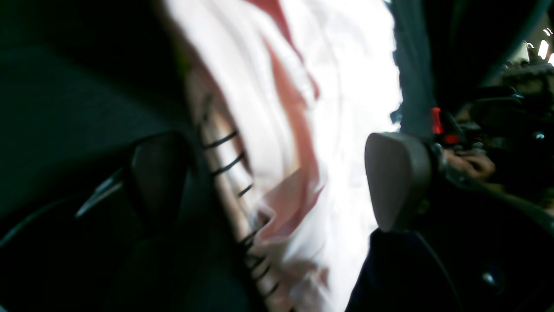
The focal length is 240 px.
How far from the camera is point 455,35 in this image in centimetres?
48.7
